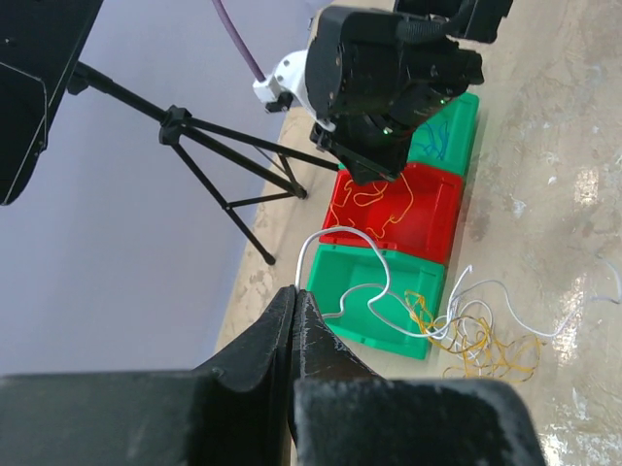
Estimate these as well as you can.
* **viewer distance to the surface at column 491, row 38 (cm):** 26
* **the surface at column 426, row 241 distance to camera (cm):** 48
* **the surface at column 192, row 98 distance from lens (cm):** 79
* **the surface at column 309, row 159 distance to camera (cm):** 61
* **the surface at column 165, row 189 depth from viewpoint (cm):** 77
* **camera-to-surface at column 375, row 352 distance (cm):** 53
